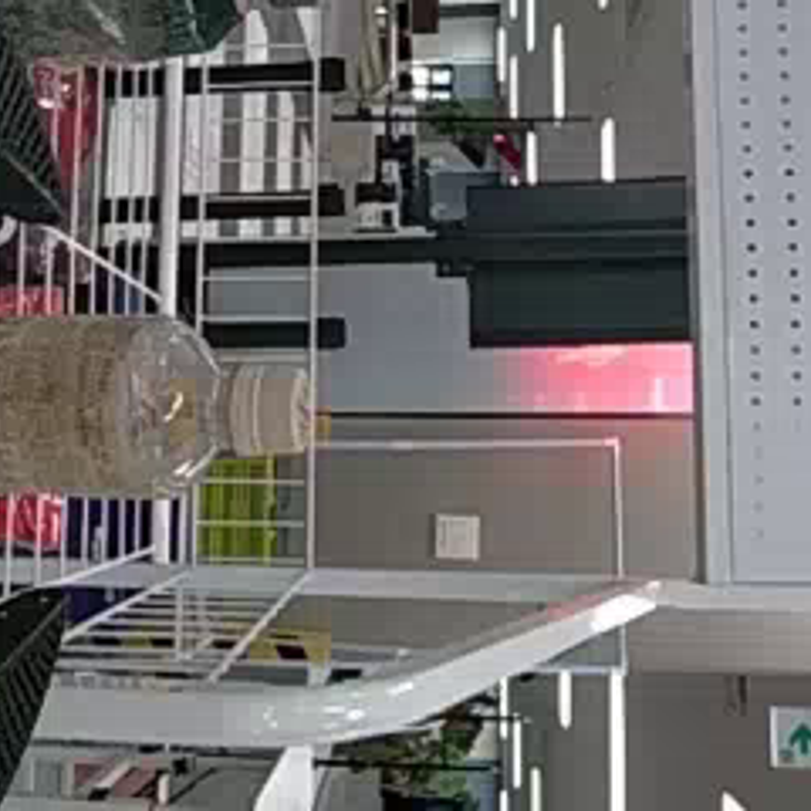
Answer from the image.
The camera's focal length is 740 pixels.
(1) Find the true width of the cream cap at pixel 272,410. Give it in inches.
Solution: roughly 1.0 in
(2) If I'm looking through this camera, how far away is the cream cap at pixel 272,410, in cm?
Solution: The cream cap at pixel 272,410 sits about 23.7 cm away.
